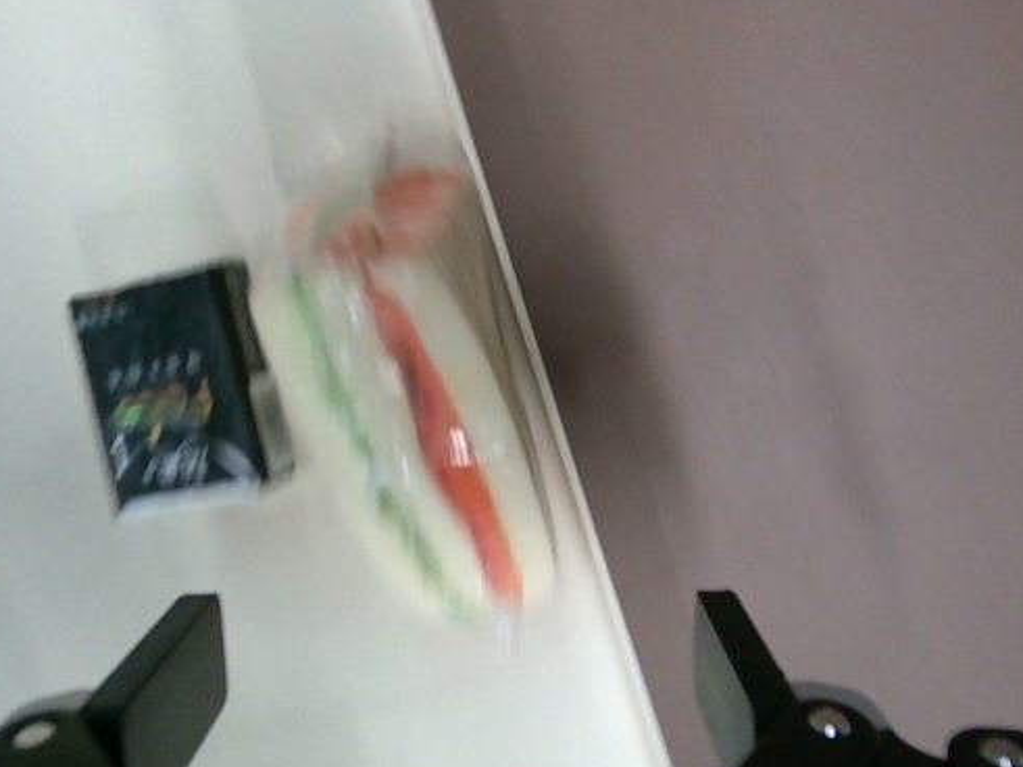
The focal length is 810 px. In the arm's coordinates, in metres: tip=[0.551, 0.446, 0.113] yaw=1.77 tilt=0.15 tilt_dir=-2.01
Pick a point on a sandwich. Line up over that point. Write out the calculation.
Sandwich: pixel (417, 451)
Where the gripper would land: (511, 512)
Gap right in the image: about -0.022 m
Gap up in the image: about 0.019 m
Image right, in the arm's axes = (cos(yaw), sin(yaw)) = (cos(1.77), sin(1.77)) = (-0.198, 0.980)
Image up, in the arm's axes = (-sin(yaw), cos(yaw)) = (-0.980, -0.198)
Move = gap right * image right + gap up * image up = -0.022 * (-0.198, 0.980) + 0.019 * (-0.980, -0.198) = (-0.014, -0.025) m
Target = tip + move = (0.551, 0.446) + (-0.014, -0.025) = (0.537, 0.421) m
Length of the move = sqrt((-0.014)^2 + (-0.025)^2) = 0.029 m
Lined up to begin with (within 0.02 m)? 0.029 >= 0.02, so no
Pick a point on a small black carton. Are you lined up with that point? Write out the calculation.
Small black carton: pixel (176, 388)
Where the gripper would land: (511, 512)
Gap right in the image: about -0.108 m
Gap up in the image: about 0.031 m
Image right, in the arm's axes = (cos(yaw), sin(yaw)) = (cos(1.77), sin(1.77)) = (-0.198, 0.980)
Image up, in the arm's axes = (-sin(yaw), cos(yaw)) = (-0.980, -0.198)
Move = gap right * image right + gap up * image up = -0.108 * (-0.198, 0.980) + 0.031 * (-0.980, -0.198) = (-0.009, -0.112) m
Target = tip + move = (0.551, 0.446) + (-0.009, -0.112) = (0.542, 0.334) m
Length of the move = sqrt((-0.009)^2 + (-0.112)^2) = 0.112 m
Lined up (within 0.02 m)? 0.112 >= 0.02, so no
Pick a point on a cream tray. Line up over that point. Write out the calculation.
Cream tray: pixel (51, 136)
Where the gripper would land: (511, 512)
Gap right in the image: about -0.169 m
Gap up in the image: about 0.118 m
Image right, in the arm's axes = (cos(yaw), sin(yaw)) = (cos(1.77), sin(1.77)) = (-0.198, 0.980)
Image up, in the arm's axes = (-sin(yaw), cos(yaw)) = (-0.980, -0.198)
Move = gap right * image right + gap up * image up = -0.169 * (-0.198, 0.980) + 0.118 * (-0.980, -0.198) = (-0.082, -0.189) m
Target = tip + move = (0.551, 0.446) + (-0.082, -0.189) = (0.469, 0.257) m
Length of the move = sqrt((-0.082)^2 + (-0.189)^2) = 0.206 m
Lined up to begin with (within 0.02 m)? 0.206 >= 0.02, so no
